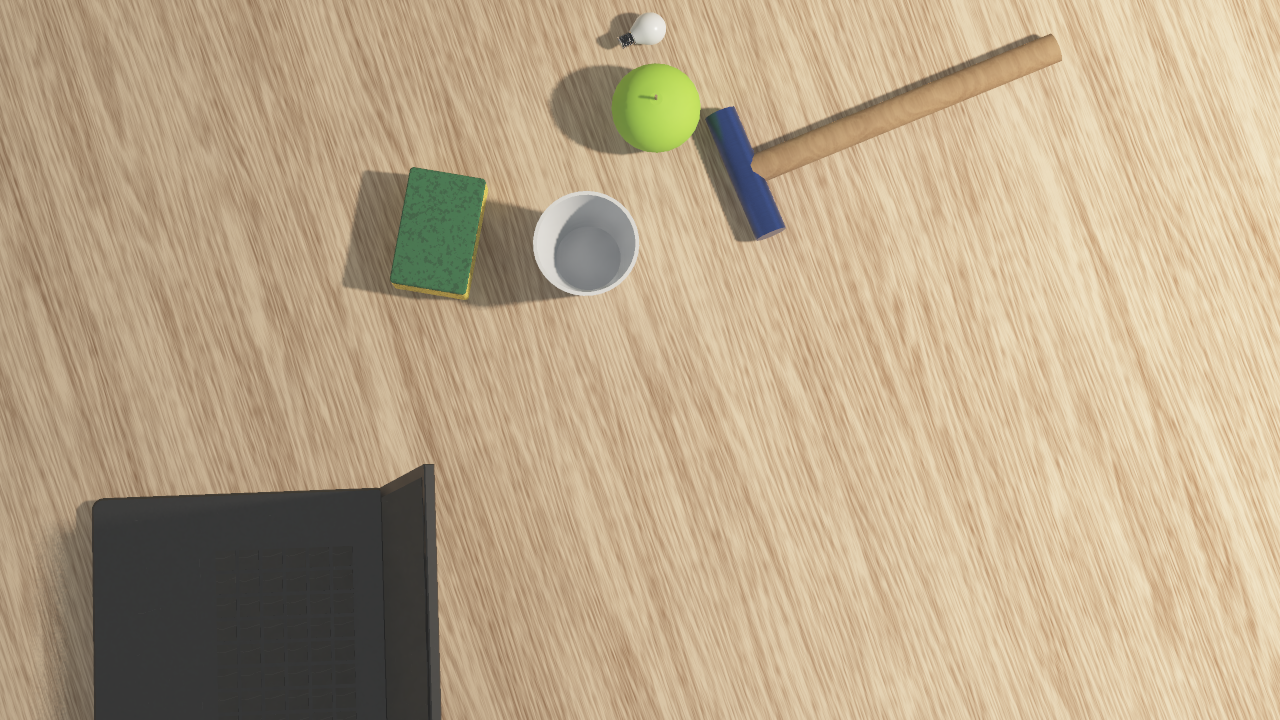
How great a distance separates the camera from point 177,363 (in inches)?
81.04

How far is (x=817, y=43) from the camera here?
2.089 meters

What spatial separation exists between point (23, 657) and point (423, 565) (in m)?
0.410

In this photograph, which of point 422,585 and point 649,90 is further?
point 649,90

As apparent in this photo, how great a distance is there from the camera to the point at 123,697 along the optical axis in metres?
2.013

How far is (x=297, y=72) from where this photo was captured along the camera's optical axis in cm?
208.8

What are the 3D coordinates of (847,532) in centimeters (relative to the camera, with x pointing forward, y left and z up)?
(203.9, -17.0, -14.1)

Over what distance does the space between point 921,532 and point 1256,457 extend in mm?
282

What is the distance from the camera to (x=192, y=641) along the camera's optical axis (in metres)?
2.019

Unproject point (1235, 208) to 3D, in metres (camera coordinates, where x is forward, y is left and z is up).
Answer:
(2.071, -0.494, 0.126)

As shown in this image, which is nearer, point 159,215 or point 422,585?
point 422,585

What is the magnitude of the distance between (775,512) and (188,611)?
48.3cm

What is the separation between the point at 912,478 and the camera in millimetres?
2044

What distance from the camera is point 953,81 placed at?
205.9 centimetres

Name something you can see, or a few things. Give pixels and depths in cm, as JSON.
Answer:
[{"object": "bulb", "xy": [644, 31], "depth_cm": 206.5}, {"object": "cup", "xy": [586, 243], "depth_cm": 206.5}]

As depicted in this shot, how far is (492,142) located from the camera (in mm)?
2080

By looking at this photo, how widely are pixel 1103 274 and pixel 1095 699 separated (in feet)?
1.144
